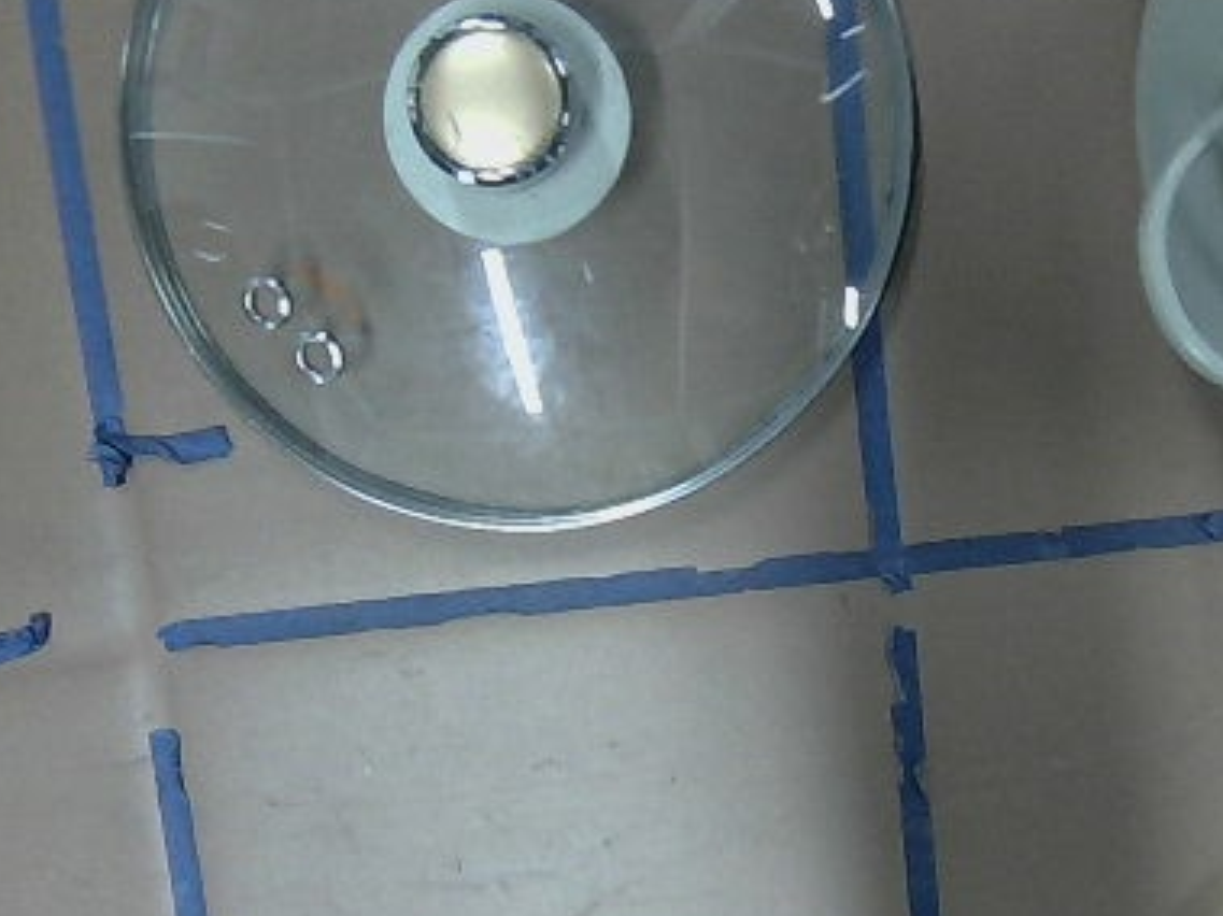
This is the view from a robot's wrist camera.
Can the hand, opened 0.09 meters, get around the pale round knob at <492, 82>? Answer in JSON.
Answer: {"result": true}
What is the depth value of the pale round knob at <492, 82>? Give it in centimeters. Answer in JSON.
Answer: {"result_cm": 39.9}
